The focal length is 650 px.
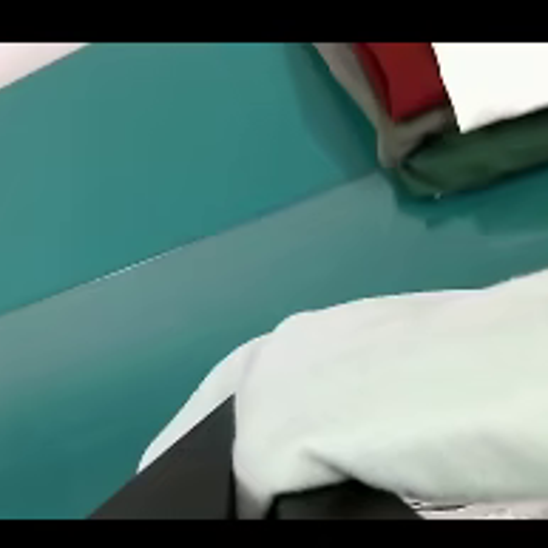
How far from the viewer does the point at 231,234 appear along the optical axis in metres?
0.599

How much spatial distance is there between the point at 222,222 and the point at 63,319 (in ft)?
0.593

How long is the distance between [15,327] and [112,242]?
129mm

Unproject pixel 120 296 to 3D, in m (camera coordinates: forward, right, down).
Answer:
(0.607, -0.145, 0.021)

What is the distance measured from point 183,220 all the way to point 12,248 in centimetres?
19.2

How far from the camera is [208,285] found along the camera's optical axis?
0.582 m

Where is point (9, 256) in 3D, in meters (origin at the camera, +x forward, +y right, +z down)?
(0.660, -0.274, -0.018)

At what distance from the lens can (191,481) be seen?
4.45 inches

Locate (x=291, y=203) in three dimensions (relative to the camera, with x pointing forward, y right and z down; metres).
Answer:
(0.593, 0.015, -0.064)

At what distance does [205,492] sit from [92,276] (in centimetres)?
54.0

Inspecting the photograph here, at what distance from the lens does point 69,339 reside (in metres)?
0.604

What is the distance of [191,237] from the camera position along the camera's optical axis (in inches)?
23.98

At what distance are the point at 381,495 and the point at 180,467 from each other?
37 millimetres

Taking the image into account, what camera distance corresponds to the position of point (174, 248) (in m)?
0.610

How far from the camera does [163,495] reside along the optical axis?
0.351 ft

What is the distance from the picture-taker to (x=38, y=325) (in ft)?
2.039

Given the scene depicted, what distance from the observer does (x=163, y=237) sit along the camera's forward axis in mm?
618

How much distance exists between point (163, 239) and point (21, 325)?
168 millimetres
